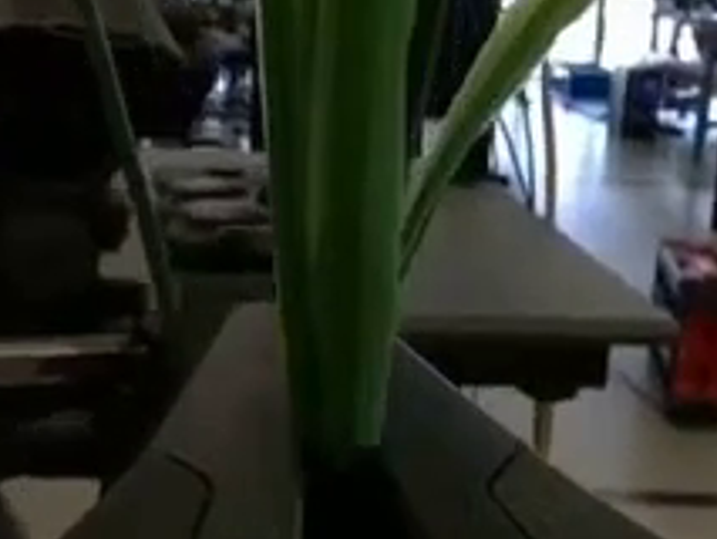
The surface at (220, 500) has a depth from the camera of 6.8 cm.
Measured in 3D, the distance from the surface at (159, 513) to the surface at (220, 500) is 0.4 cm.
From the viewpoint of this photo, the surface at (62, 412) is 23.9 cm away.
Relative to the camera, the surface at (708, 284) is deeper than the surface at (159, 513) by 299.6 cm.
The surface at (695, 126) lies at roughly 526.3 cm from the camera.
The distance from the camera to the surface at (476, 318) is 80.8 cm.
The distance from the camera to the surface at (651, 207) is 460.5 cm.
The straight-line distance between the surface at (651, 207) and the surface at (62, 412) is 454.2 cm.
